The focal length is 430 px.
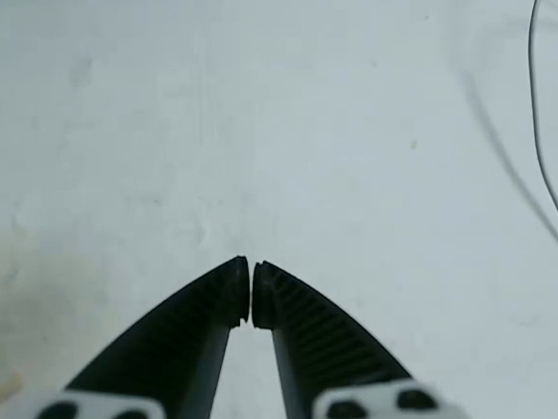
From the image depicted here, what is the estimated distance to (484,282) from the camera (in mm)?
293

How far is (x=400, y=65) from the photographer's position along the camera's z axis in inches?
13.34

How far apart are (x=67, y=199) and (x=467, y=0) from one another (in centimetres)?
35.1

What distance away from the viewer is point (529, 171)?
32.6cm

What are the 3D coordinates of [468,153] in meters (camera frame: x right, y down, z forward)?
(0.138, -0.041, 0.323)

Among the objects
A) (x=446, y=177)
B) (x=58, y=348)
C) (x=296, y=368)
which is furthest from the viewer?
(x=446, y=177)

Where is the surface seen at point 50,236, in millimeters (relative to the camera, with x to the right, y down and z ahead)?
(-137, 16, 258)

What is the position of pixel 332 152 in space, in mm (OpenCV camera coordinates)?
(38, -40, 306)

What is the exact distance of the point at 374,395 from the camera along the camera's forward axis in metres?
0.080

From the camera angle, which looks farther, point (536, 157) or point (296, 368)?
point (536, 157)

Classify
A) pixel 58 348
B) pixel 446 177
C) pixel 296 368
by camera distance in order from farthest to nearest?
1. pixel 446 177
2. pixel 58 348
3. pixel 296 368

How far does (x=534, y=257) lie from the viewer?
30.4 centimetres

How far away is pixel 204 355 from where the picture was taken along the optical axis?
3.72 inches

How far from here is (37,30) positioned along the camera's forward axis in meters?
0.299

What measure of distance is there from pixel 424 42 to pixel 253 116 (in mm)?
156

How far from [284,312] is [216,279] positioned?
0.083ft

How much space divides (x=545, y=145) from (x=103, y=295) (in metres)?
0.329

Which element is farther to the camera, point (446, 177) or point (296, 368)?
point (446, 177)

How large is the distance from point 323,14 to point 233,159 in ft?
0.473

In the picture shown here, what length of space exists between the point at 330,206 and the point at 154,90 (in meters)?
0.145

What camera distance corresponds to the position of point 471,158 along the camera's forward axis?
0.322m

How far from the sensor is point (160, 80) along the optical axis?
0.302 m

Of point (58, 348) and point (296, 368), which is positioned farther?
point (58, 348)
